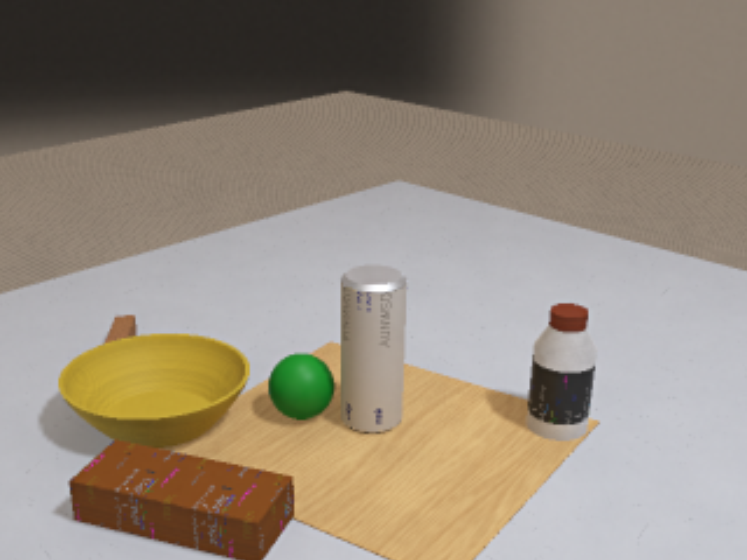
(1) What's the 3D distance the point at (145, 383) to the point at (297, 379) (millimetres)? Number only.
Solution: 157
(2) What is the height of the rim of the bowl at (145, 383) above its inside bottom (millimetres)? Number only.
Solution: 42
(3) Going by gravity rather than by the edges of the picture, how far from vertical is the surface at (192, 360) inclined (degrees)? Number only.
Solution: 35
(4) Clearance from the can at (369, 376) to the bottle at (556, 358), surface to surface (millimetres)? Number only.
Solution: 106
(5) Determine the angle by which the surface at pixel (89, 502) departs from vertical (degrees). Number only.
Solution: 0
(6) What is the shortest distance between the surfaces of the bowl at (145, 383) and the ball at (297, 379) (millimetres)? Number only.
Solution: 18
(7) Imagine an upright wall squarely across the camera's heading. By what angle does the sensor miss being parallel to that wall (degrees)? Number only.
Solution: 21
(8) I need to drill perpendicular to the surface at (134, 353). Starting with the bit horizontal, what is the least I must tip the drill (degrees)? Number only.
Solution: 31
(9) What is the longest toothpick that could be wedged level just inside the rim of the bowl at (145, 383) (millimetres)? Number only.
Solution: 151
